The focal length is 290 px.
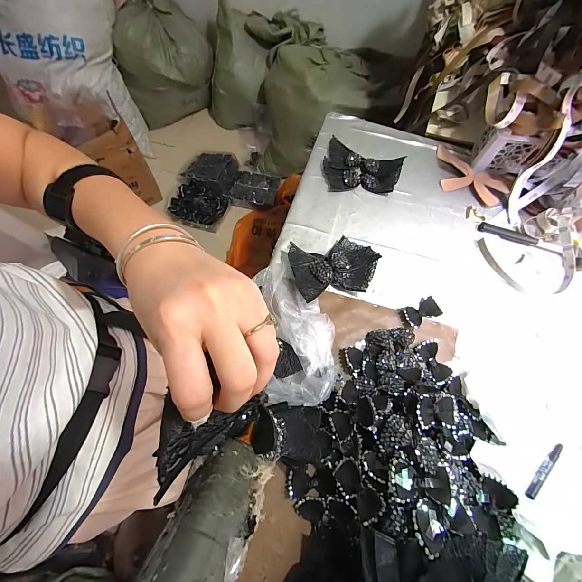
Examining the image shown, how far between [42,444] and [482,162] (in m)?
0.997

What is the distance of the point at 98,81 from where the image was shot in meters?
1.294

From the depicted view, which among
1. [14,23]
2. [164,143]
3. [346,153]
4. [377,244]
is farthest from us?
[164,143]

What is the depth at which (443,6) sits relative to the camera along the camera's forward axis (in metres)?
0.797

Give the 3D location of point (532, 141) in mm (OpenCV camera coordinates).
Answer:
(563, -349, 667)

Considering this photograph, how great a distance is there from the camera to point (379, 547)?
432 mm

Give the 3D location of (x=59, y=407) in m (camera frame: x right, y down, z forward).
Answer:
(-0.214, 0.108, 0.266)

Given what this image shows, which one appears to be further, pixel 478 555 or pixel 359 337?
pixel 359 337

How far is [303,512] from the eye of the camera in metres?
0.536

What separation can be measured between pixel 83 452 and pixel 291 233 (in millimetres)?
564

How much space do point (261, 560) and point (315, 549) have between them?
10.3 cm

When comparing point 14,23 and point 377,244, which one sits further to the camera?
point 14,23

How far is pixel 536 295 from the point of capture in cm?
67.6

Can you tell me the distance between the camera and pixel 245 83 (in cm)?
142.6

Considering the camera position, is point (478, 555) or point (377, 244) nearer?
point (478, 555)

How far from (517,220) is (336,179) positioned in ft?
1.570

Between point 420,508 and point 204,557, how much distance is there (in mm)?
434

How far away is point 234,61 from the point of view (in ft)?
4.568

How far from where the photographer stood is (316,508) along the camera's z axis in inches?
21.16

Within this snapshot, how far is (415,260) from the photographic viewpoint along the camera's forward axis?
2.283 feet

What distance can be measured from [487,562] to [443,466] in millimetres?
129

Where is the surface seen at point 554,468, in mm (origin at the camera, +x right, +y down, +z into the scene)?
(494, 332, 537)

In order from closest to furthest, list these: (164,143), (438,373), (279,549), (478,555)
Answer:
(478,555) → (279,549) → (438,373) → (164,143)
